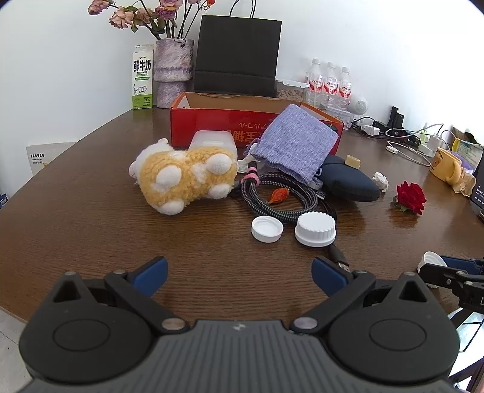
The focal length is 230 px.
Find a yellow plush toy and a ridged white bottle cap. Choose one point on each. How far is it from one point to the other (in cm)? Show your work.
Yellow plush toy: pixel (172, 178), depth ≈ 20.1 cm
Ridged white bottle cap: pixel (315, 229), depth ≈ 20.0 cm
Offset across the image ≈ 14.0 cm
Depth offset = 20.1 - 20.0 = 0.1 cm
Total distance = √(offset across the image² + depth offset²) = √(14.0² + 0.1²) = 14.0 cm
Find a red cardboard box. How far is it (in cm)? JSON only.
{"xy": [246, 116], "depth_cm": 36.9}
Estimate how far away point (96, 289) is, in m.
0.08
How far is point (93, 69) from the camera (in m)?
0.66
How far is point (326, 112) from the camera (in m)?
0.69
